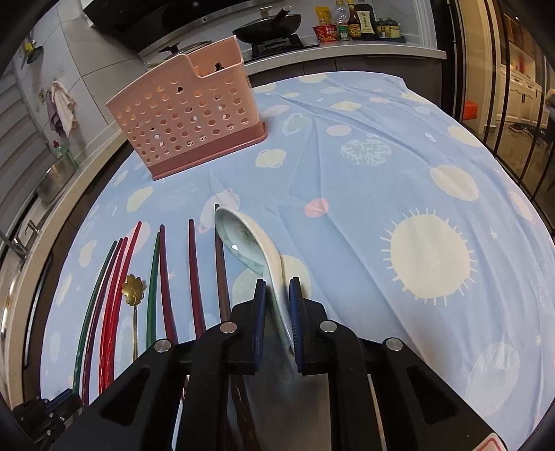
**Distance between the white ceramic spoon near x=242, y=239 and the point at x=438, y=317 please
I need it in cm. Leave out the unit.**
13.8

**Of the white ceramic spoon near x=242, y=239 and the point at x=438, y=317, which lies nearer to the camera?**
point at x=438, y=317

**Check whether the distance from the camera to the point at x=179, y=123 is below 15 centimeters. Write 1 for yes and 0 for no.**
0

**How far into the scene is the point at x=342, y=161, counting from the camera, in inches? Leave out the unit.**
7.3

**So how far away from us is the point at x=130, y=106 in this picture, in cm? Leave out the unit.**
18.3

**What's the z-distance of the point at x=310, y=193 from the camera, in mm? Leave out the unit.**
171

